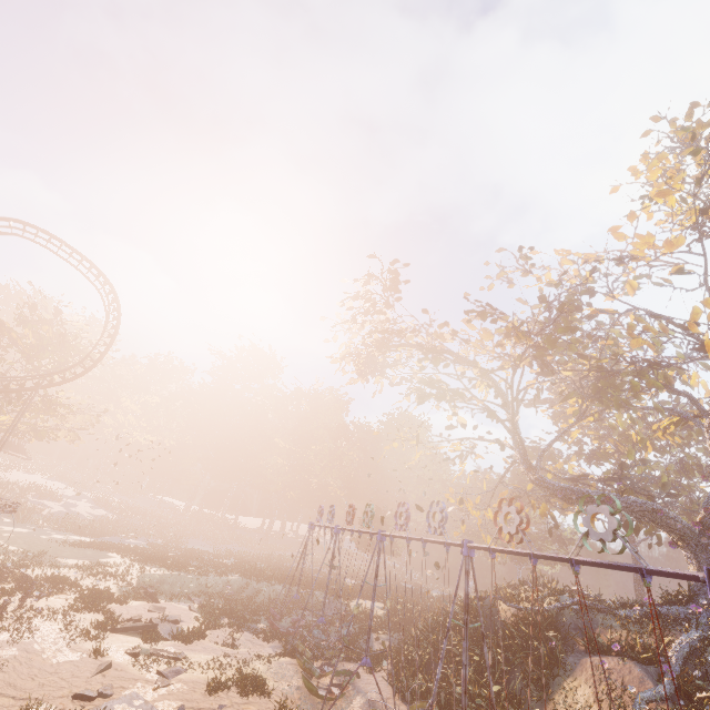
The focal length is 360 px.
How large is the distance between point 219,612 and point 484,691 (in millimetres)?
15927

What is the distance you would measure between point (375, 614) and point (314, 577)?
476 inches

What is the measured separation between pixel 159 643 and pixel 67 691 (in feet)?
18.8

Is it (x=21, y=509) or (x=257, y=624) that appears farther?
(x=21, y=509)

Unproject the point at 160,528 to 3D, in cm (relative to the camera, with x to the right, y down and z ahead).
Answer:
(-2843, 2535, 5184)

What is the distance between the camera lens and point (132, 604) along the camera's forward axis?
839 inches

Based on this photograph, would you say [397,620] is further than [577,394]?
Yes

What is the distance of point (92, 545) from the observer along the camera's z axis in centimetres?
3156

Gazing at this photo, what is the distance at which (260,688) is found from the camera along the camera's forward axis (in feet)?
44.3

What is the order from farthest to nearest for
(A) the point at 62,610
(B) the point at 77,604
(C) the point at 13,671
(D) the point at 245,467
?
(D) the point at 245,467 → (B) the point at 77,604 → (A) the point at 62,610 → (C) the point at 13,671

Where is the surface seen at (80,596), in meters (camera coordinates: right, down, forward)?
(-15.15, 13.32, 19.59)

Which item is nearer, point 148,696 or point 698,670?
point 148,696

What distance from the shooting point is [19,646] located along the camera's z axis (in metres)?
12.6

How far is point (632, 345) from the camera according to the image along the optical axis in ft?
63.2

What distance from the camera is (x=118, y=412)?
61.3 m

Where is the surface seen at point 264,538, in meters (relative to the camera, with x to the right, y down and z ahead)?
(-19.05, 38.69, 74.81)

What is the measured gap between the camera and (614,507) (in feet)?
63.1

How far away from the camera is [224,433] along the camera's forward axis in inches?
2785

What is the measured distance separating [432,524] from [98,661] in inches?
536

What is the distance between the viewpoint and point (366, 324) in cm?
3064

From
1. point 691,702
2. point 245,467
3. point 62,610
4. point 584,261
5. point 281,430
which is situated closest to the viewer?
point 691,702

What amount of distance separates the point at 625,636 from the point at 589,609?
6.17ft

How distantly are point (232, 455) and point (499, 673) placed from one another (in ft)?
202
